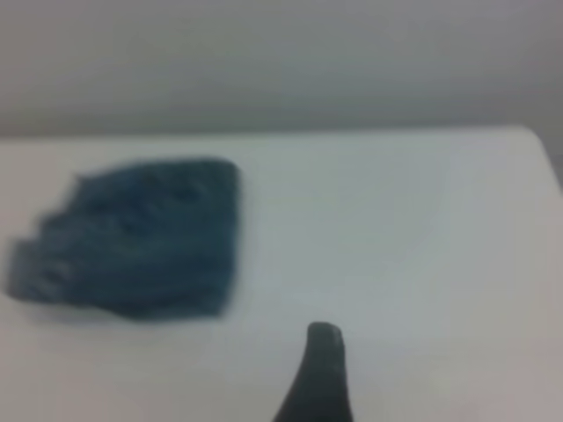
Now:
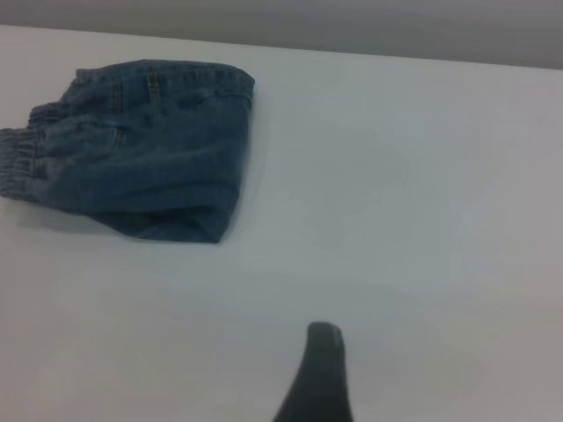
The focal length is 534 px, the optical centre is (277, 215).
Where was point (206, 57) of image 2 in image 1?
[192, 152]
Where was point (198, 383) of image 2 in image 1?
out of view
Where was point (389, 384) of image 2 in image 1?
out of view
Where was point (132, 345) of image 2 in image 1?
out of view
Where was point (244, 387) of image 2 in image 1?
out of view
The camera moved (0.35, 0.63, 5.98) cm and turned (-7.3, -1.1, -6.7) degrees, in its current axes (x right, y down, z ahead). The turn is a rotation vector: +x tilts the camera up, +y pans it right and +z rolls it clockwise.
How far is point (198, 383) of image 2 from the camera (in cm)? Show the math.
Same point in image 1: out of view, so can't triangulate
Depth ≈ 45.3 cm
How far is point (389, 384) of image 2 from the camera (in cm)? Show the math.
Same point in image 1: out of view, so can't triangulate
Depth ≈ 45.0 cm
